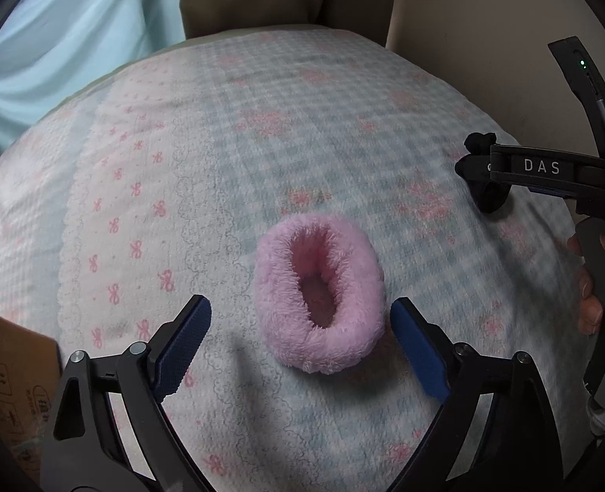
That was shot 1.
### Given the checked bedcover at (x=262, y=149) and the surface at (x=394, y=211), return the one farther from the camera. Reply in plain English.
The checked bedcover at (x=262, y=149) is farther.

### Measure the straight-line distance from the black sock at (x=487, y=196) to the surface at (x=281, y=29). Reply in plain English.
The distance is about 21.2 inches.

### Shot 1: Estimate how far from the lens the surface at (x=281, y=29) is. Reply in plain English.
Depth: 15.1 inches.

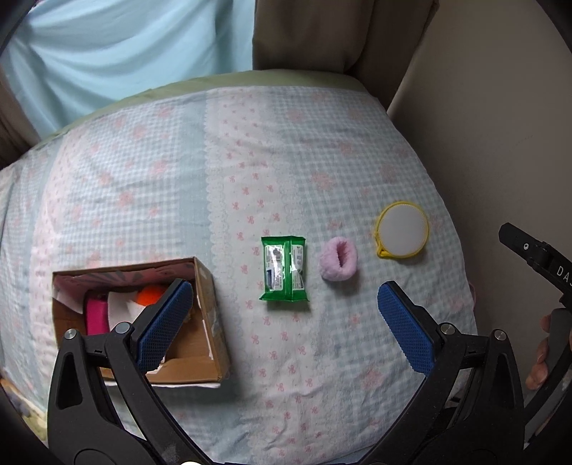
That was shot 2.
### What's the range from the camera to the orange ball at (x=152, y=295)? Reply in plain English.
Depth: 10.9 inches.

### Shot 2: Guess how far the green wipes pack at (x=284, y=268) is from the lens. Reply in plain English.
It's roughly 13.7 inches from the lens.

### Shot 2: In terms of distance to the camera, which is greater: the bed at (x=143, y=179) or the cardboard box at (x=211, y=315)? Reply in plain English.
I think the bed.

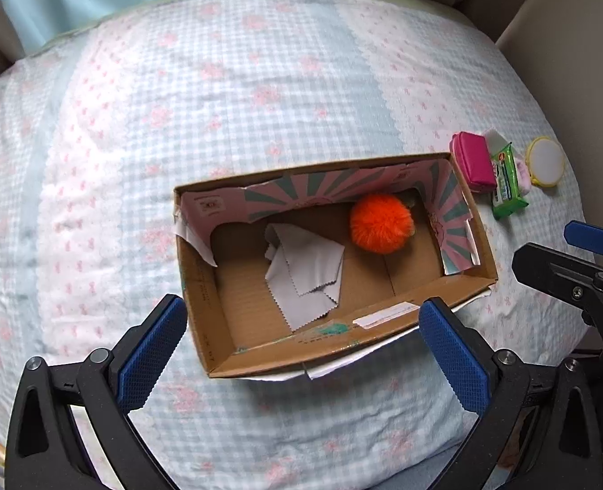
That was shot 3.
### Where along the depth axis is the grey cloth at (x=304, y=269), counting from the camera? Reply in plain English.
Roughly 13.0 inches from the viewpoint.

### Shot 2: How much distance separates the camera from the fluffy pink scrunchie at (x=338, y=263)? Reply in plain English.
It's 13.3 inches away.

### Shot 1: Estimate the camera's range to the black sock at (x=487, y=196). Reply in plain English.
About 6.2 inches from the camera.

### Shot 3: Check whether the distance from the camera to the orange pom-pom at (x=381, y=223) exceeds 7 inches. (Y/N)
Y

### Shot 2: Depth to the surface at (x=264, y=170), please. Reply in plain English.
Approximately 17.8 inches.

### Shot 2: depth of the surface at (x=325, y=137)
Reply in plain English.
Maybe 19.8 inches.

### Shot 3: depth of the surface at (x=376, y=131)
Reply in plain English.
It's roughly 15.6 inches from the lens.

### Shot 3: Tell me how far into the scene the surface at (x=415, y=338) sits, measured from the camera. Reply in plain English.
Its depth is about 13.1 inches.

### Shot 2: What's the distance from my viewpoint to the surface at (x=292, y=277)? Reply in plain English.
The surface at (x=292, y=277) sits about 13.4 inches away.

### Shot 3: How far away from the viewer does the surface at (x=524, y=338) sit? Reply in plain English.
Roughly 13.7 inches.

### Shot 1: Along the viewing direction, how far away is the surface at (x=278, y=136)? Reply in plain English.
It's about 7.8 inches away.

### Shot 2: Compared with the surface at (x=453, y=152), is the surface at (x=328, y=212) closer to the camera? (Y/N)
Y

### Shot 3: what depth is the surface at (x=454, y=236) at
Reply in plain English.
Somewhere near 12.5 inches.

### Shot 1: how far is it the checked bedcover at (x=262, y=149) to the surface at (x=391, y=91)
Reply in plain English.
They're about 7.5 inches apart.

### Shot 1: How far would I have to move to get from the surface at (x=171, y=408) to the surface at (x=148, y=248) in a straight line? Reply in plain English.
4.4 inches or so.

